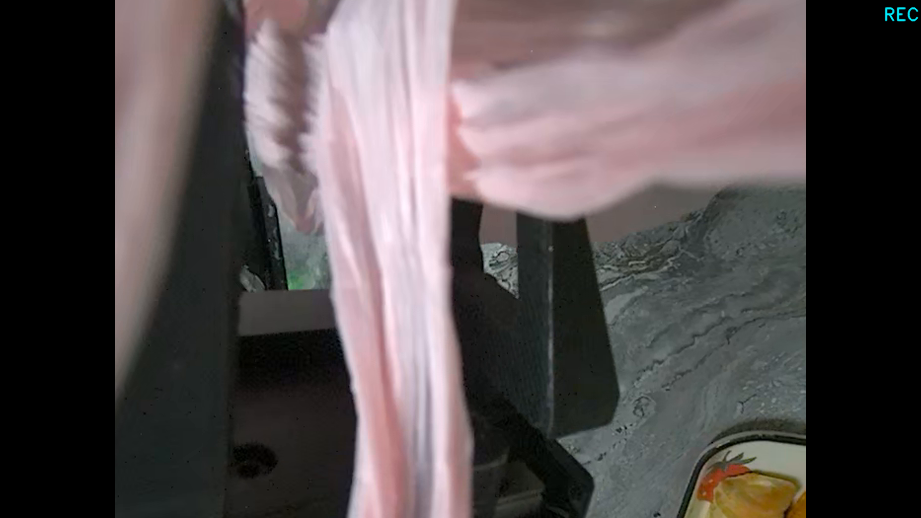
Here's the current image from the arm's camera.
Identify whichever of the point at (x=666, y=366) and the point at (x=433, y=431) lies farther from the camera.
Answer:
the point at (x=666, y=366)
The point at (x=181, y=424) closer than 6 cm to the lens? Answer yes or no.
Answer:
no
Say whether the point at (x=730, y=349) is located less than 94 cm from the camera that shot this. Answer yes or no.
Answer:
yes
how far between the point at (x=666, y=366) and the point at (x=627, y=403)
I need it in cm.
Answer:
approximately 4.4 cm
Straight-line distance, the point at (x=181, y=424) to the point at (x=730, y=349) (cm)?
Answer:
approximately 42.3 cm
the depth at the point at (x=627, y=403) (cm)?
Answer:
approximately 49.0 cm
